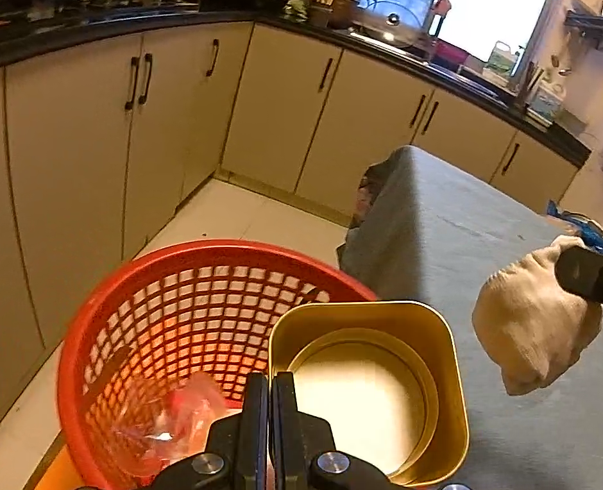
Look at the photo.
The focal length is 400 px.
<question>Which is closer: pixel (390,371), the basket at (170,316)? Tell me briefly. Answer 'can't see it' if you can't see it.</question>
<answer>Pixel (390,371) is closer.</answer>
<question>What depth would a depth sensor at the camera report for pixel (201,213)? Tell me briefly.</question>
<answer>That's 1.506 metres.</answer>
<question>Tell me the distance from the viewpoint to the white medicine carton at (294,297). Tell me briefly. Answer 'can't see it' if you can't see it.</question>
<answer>can't see it</answer>
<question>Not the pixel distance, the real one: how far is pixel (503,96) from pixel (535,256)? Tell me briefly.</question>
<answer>I'd say 1.876 metres.</answer>
